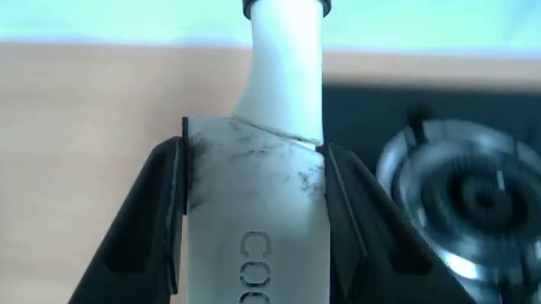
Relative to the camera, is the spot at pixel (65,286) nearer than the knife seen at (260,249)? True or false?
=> false
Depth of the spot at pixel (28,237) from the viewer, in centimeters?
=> 40.4 cm
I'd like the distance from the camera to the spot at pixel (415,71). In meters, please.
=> 0.605 m
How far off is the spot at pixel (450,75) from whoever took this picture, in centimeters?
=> 60.6 cm
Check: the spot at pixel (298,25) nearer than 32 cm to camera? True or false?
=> true
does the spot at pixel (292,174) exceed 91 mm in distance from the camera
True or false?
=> true
